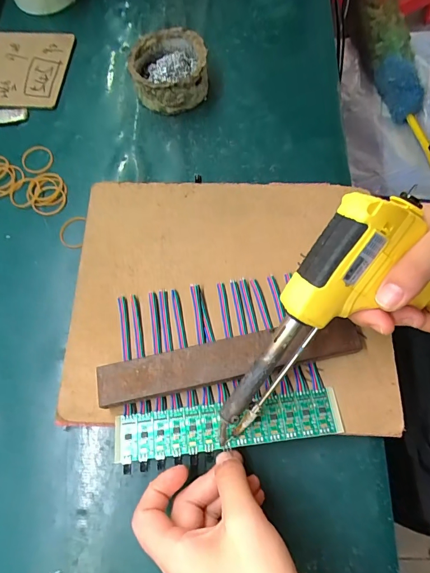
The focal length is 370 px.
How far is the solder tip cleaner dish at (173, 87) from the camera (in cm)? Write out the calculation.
Edge pixels: (169, 27), (169, 114)
Physical size ≈ 9.4 cm
Apparent size = 114 − 27 = 87 px
Distance from the camera = focal length × physical size ÷ apparent size = 370 × 9.4 ÷ 87 = 40.0 cm
